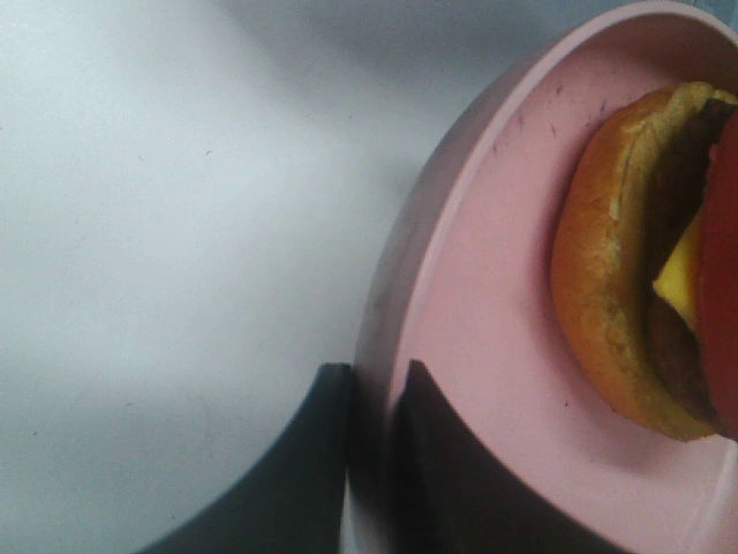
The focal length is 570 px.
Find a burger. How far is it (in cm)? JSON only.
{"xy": [629, 312], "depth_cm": 14.9}
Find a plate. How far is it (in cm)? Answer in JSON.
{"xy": [483, 300], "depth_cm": 15.1}
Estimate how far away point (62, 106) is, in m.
0.203
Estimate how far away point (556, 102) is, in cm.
15.7
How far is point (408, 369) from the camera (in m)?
0.109
